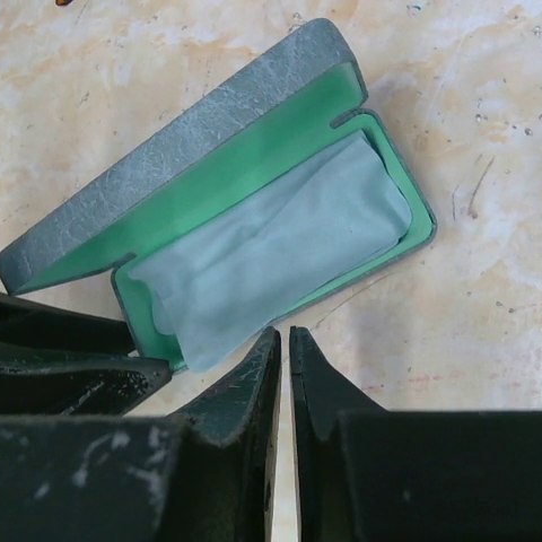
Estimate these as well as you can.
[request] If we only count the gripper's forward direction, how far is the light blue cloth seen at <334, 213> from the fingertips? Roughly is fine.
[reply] 8 cm
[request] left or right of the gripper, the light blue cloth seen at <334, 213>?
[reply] right
